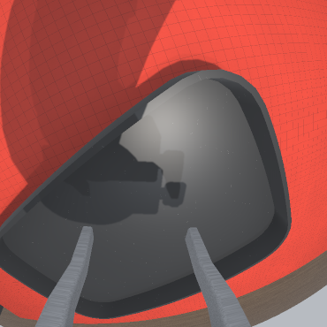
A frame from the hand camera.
<question>Okay, the surface at (x=4, y=276) versus the surface at (x=0, y=247): which one's closer to the camera? Tell me briefly.</question>
<answer>Should be the surface at (x=0, y=247).</answer>
<question>What's the as-the-crow-flies distance from the tray seen at (x=156, y=198) to the surface at (x=16, y=174)? Use centimeters. Tell me briefly.</question>
<answer>I'd say 11.9 cm.</answer>
<question>If I drew a straight line from the surface at (x=187, y=325) to the surface at (x=129, y=191), how long would it be? Use centimeters. Tell me briefly.</question>
<answer>Roughly 276.3 cm.</answer>
<question>Depth to the surface at (x=129, y=191), please. Use centimeters. Tell me briefly.</question>
<answer>I'd say 14.0 cm.</answer>
<question>Estimate the distance that separates the surface at (x=215, y=253) and the surface at (x=4, y=276). Use centimeters. Tell me briefly.</question>
<answer>My estimate is 30.7 cm.</answer>
<question>How much further from the lens than the surface at (x=16, y=174) is the surface at (x=298, y=141)? Use centimeters. Tell me briefly.</question>
<answer>2.7 cm.</answer>
